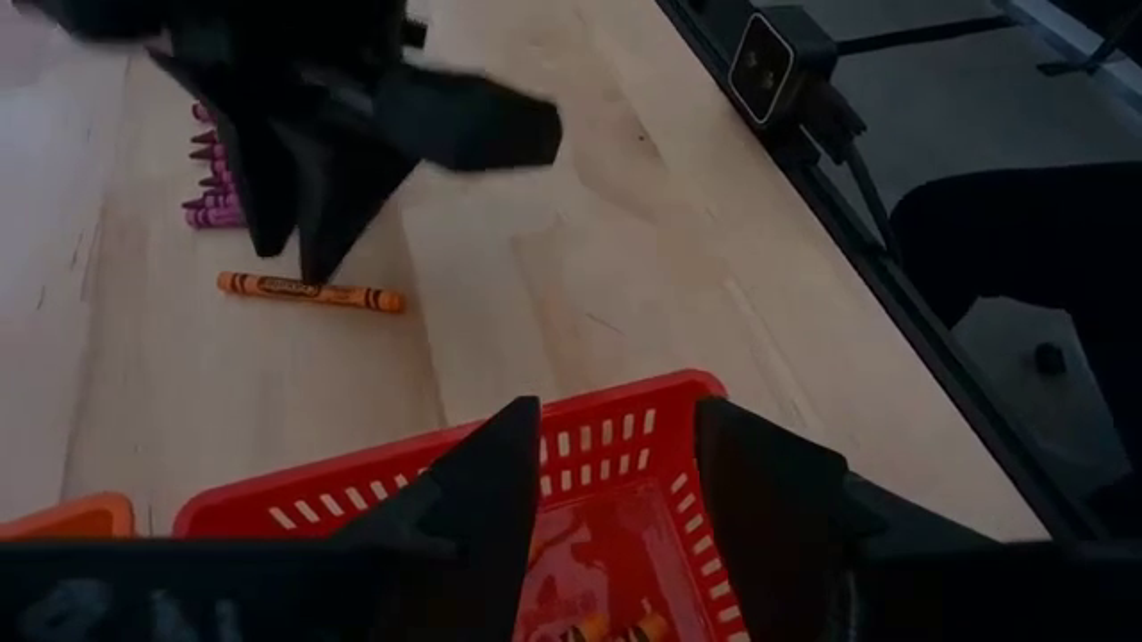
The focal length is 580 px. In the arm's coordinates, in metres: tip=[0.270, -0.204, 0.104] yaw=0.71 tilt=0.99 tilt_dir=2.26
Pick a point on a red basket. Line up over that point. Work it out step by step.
Red basket: at (625, 555)
Where the gripper would land: (595, 573)
Offset right in the picture ≈ 0.010 m
Offset up in the picture ≈ 0.006 m
Picture right, in the arm's axes = (cos(yaw), sin(yaw)) = (cos(0.71), sin(0.71)) = (0.758, 0.652)
Picture up, in the arm's axes = (-sin(yaw), cos(yaw)) = (-0.652, 0.758)
Move = offset right · picture right + offset up · picture up = 0.010 · (0.758, 0.652) + 0.006 · (-0.652, 0.758) = (0.004, 0.011) m
Target = tip + move = (0.270, -0.204) + (0.004, 0.011) = (0.274, -0.193) m
Distance to move = √(0.004² + 0.011²) = 0.012 m
Lined up to begin with (within 0.02 m)? 0.012 < 0.02, so yes
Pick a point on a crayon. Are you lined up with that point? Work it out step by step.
Crayon: at (239, 284)
Where the gripper would land: (595, 573)
Offset right in the picture ≈ -0.158 m
Offset up in the picture ≈ 0.119 m
Picture right, in the arm's axes = (cos(yaw), sin(yaw)) = (cos(0.71), sin(0.71)) = (0.758, 0.652)
Picture up, in the arm's axes = (-sin(yaw), cos(yaw)) = (-0.652, 0.758)
Move = offset right · picture right + offset up · picture up = -0.158 · (0.758, 0.652) + 0.119 · (-0.652, 0.758) = (-0.197, -0.013) m
Target = tip + move = (0.270, -0.204) + (-0.197, -0.013) = (0.073, -0.217) m
Distance to move = √((-0.197)² + (-0.013)²) = 0.197 m
Lined up (within 0.02 m)? 0.197 ≥ 0.02, so no
